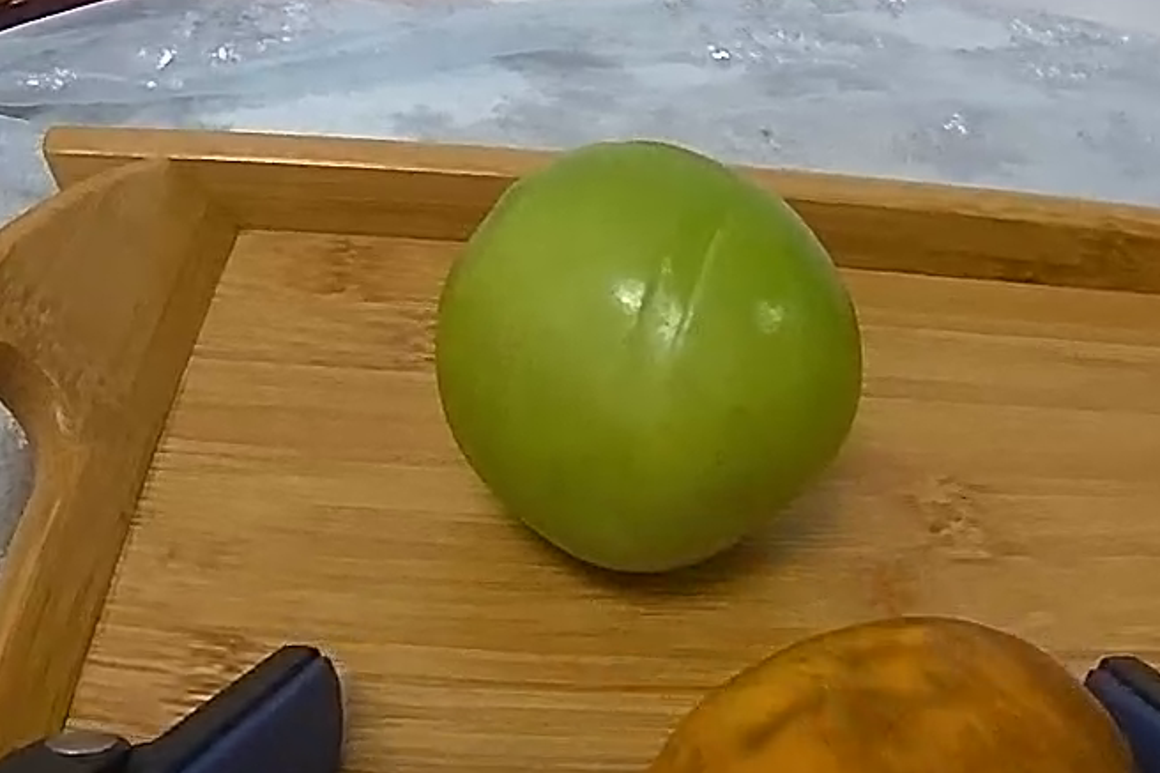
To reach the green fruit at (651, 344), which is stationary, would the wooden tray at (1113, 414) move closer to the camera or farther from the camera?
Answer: closer
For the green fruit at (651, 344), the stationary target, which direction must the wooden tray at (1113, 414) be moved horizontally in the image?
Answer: left
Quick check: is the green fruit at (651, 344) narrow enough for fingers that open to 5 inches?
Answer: yes
